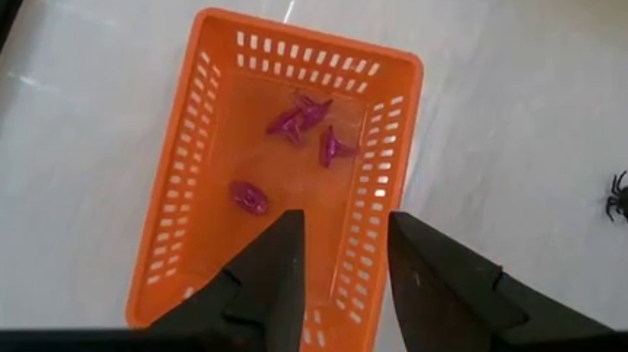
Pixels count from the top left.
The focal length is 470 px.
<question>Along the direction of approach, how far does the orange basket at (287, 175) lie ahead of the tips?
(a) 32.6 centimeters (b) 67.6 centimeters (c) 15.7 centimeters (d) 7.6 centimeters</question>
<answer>(c) 15.7 centimeters</answer>
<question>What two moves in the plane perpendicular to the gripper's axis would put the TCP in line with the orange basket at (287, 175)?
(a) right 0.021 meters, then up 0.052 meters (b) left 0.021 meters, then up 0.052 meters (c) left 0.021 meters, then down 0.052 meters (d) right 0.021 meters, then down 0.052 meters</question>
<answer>(c) left 0.021 meters, then down 0.052 meters</answer>
